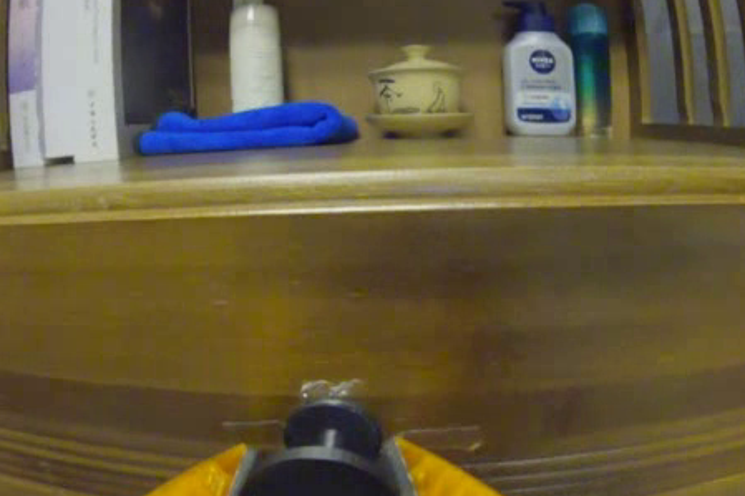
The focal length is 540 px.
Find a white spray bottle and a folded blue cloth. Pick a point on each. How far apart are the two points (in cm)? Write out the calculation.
White spray bottle: pixel (254, 42), depth: about 41.3 cm
Folded blue cloth: pixel (246, 130), depth: about 34.1 cm
Offset across the image: about 10.6 cm
Depth offset = 41.3 - 34.1 = 7.2 cm
Distance = sqrt(offset across the image^2 + depth offset^2) = sqrt(10.6^2 + 7.2^2) = 12.8 cm
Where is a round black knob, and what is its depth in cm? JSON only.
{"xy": [321, 490], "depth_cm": 10.7}
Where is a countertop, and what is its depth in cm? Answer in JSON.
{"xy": [380, 175], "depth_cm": 13.5}
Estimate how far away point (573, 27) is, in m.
0.419
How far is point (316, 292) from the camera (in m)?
0.134
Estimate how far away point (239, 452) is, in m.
0.135
